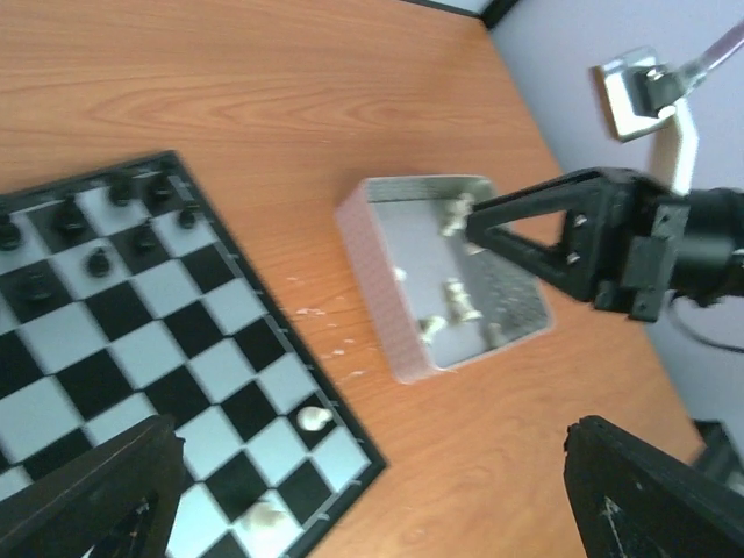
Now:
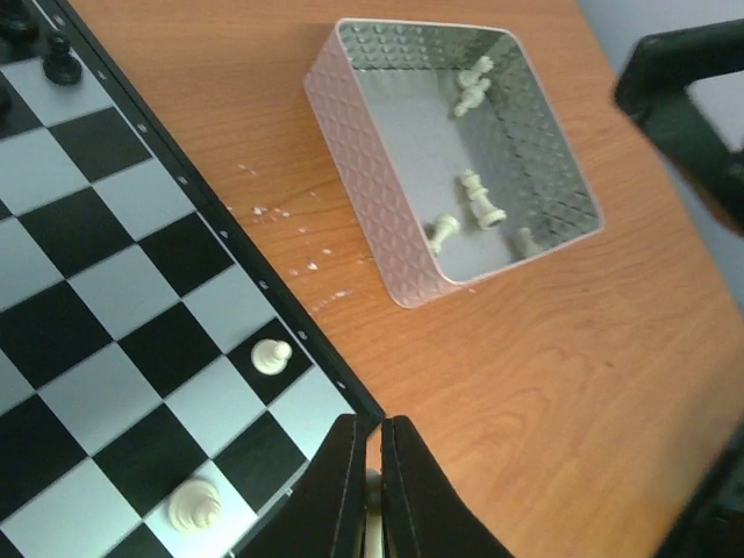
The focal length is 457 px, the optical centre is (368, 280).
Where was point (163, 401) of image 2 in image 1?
[244, 446]
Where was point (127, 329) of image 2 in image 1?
[223, 396]
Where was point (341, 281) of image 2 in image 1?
[358, 363]
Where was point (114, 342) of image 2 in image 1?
[215, 404]
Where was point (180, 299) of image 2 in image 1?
[255, 376]
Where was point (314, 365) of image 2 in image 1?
[341, 425]
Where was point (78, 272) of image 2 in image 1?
[194, 356]
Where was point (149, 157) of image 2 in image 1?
[239, 276]
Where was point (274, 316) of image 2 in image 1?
[317, 389]
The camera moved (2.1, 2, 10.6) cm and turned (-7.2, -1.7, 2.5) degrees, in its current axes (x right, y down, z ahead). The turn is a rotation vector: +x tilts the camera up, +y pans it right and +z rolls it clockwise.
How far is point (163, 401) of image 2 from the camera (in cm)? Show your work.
Same point in image 1: (244, 446)
Lens distortion: small
With the camera's turn undone = (244, 446) rotated by (7.2, 1.7, -2.5) degrees = (269, 387)
Shift in x = 269 - 163 = 106 px
Pixels from centre = 269 - 368 = -99 px
Depth = (focal length * move right - pixels from centre * move ahead) / shift = (457 * 2.1 - (-99) * 10.6) / 106 = (959.7 - (-1049.4)) / 106 = 2009.1 / 106 = 19.0 cm
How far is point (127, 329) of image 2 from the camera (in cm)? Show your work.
Same point in image 1: (223, 396)
Lens distortion: small
With the camera's turn undone = (223, 396) rotated by (7.2, 1.7, -2.5) degrees = (245, 341)
Shift in x = 245 - 127 = 118 px
Pixels from centre = 245 - 368 = -123 px
Depth = (focal length * move right - pixels from centre * move ahead) / shift = (457 * 2.1 - (-123) * 10.6) / 118 = (959.7 - (-1303.8)) / 118 = 2263.5 / 118 = 19.2 cm
